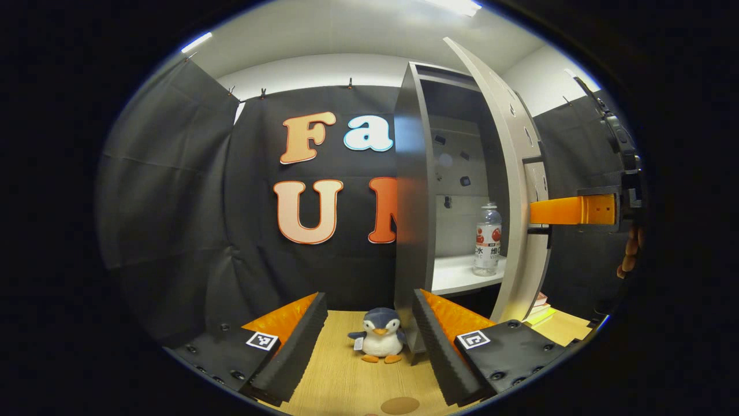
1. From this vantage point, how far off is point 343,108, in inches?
33.1 in
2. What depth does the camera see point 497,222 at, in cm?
37.8 cm
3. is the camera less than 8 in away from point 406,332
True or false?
False
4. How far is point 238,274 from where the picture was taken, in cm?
67.6 cm
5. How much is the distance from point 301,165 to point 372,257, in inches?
22.6 in
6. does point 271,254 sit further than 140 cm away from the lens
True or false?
False
